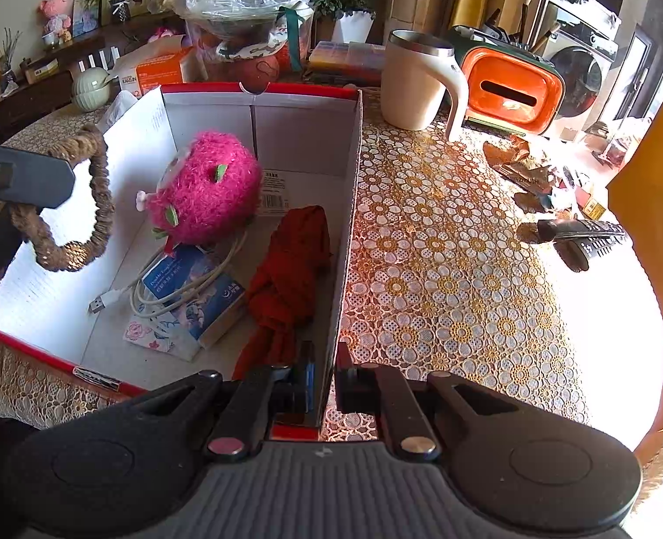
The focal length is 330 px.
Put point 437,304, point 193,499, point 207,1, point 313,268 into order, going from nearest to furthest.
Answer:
point 193,499 → point 313,268 → point 437,304 → point 207,1

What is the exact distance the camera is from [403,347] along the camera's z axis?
0.241 meters

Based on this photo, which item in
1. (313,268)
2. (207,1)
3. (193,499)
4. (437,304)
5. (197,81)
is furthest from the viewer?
(197,81)

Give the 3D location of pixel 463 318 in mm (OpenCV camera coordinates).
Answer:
(112, 41, 259)

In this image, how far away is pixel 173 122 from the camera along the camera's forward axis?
0.289 meters

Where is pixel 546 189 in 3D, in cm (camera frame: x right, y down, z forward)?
(27.8, -10.3, 34.7)

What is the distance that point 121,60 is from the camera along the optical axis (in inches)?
16.53

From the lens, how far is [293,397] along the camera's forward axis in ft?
0.281

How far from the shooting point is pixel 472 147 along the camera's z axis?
1.353ft

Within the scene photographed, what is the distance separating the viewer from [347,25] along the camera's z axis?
1.263m

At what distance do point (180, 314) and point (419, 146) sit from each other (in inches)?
13.72

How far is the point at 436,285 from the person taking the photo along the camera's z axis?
275 millimetres

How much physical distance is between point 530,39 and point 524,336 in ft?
4.977

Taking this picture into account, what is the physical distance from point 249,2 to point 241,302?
41.8 centimetres

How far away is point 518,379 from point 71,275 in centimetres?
36.5

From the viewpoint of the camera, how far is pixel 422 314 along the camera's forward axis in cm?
25.9

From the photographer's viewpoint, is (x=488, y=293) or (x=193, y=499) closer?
(x=193, y=499)

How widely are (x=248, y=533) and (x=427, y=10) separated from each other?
5.796ft

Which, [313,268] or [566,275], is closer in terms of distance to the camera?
[313,268]

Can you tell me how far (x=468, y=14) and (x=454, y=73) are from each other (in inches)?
49.82

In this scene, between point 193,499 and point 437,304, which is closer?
point 193,499

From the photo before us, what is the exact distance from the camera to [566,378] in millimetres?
229

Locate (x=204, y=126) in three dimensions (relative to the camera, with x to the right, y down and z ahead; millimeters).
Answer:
(-129, -147, 295)
